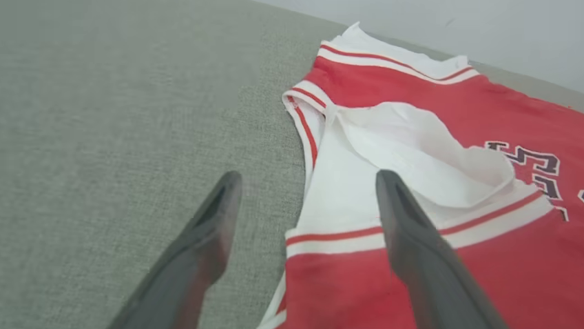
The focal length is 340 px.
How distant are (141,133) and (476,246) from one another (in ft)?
0.65

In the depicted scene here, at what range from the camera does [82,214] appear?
0.519 feet

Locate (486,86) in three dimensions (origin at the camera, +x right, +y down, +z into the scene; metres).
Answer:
(0.185, -0.074, 0.312)

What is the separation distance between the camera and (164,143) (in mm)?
195

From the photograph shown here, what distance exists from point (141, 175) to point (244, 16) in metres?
0.23

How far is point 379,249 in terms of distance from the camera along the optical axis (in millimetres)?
162

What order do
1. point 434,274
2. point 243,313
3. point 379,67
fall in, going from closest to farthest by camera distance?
point 434,274 → point 243,313 → point 379,67

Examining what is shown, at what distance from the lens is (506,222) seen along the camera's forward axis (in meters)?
0.19

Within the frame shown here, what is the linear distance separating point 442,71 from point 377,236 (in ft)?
0.73

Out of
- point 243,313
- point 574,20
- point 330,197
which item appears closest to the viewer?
point 243,313

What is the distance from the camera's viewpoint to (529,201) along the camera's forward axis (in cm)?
19.0

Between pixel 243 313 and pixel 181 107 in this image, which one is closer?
pixel 243 313

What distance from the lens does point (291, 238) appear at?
16.3 centimetres

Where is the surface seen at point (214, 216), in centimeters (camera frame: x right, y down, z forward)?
(-2.0, 1.4, 9.0)

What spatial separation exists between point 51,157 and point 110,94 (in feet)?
0.19

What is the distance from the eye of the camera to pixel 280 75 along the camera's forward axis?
0.27 m

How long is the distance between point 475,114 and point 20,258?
32.0 centimetres

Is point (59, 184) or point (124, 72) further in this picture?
point (124, 72)

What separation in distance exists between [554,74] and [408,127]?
0.62 m

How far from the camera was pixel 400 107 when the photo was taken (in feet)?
0.74

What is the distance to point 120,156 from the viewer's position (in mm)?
183

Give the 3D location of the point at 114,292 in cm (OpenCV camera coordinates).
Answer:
(-7.4, 5.4, 14.0)

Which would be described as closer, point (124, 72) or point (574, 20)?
point (124, 72)
